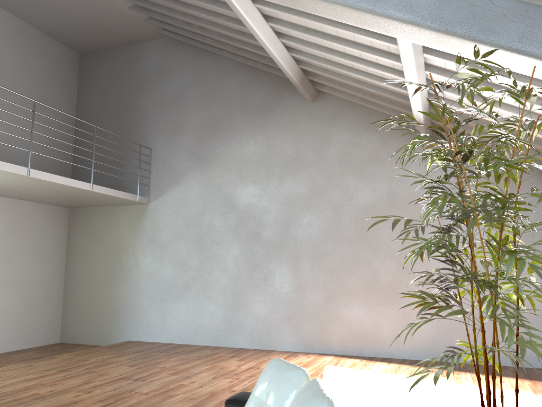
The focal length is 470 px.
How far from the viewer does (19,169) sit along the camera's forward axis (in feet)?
20.2

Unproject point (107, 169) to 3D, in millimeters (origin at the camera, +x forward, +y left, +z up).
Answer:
(9280, 3239, 675)

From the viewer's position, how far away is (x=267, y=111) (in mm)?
8227

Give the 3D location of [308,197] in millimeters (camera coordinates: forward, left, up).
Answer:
(7745, -616, 100)

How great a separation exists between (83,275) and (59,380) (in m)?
3.96

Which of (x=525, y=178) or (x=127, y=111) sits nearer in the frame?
(x=525, y=178)

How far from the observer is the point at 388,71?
5.53m

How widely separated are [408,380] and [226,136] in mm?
5012

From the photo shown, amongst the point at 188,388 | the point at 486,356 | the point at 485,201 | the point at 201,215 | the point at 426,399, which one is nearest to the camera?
the point at 486,356

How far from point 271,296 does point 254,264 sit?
0.62 m

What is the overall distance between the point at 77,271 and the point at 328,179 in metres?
5.26

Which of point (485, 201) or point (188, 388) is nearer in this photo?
point (485, 201)

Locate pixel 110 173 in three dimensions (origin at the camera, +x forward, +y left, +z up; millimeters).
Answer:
(9232, 3149, 599)

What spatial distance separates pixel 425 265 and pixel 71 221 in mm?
6773

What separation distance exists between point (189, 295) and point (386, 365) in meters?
3.57

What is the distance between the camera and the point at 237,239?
26.5 feet

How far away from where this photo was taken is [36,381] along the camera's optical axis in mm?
5368

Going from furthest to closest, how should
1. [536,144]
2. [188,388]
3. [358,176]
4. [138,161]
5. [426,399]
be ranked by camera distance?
[138,161], [358,176], [536,144], [188,388], [426,399]

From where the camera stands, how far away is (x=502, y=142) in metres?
2.36

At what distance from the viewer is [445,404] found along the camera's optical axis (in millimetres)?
4527

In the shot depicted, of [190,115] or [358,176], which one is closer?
[358,176]

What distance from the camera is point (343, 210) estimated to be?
24.6 ft

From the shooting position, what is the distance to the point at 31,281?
8.54 meters
